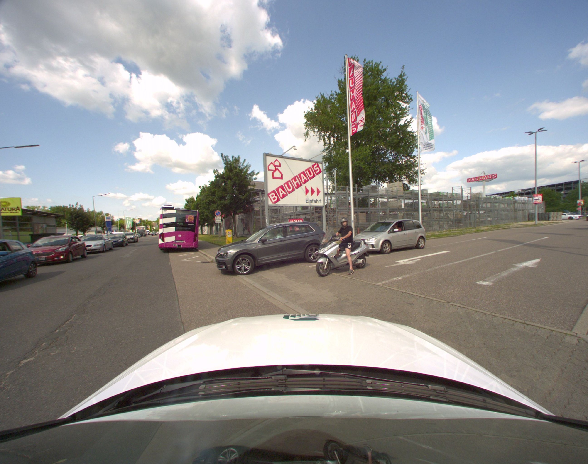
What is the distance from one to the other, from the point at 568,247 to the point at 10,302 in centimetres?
1811

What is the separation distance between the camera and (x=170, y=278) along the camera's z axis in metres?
7.04

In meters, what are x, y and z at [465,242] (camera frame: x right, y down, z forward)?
(9.78, 0.67, 12.85)

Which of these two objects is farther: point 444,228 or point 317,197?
point 444,228

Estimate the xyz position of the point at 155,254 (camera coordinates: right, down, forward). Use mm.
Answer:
(-9332, 1538, 14371)

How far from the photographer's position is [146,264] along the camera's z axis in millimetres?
10043

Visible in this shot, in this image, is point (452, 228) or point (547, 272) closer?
point (547, 272)

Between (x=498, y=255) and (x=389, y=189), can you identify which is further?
(x=389, y=189)

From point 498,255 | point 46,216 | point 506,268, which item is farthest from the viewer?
point 46,216

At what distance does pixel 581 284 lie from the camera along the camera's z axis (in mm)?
4371

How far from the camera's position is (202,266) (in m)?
9.50

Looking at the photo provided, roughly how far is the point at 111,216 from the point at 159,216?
6286 cm

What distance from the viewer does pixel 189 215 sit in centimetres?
1589

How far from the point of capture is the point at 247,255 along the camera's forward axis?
7.66 meters

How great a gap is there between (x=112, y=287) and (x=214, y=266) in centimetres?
368

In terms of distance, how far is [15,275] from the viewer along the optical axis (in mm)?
7108

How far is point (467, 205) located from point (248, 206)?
2781 centimetres

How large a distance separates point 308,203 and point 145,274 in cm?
931

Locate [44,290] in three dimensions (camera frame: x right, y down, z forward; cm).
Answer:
(-691, 161, 599)

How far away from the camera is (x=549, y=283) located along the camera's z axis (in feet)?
14.7

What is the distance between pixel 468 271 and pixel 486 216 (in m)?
34.0

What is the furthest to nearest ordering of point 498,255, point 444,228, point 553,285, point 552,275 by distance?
point 444,228, point 498,255, point 552,275, point 553,285

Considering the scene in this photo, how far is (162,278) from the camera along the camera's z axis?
7.09 metres
